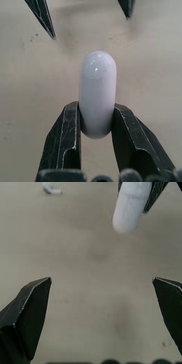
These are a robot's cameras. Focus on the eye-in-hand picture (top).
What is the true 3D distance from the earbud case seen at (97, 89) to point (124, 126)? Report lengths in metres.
0.023 meters.
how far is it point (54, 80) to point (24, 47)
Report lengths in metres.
0.051 meters.
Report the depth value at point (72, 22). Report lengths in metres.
0.165 meters.
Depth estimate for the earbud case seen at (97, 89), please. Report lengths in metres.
0.078 meters.
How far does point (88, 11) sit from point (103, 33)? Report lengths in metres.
0.032 meters.
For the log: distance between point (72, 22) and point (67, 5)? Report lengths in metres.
0.024 meters.
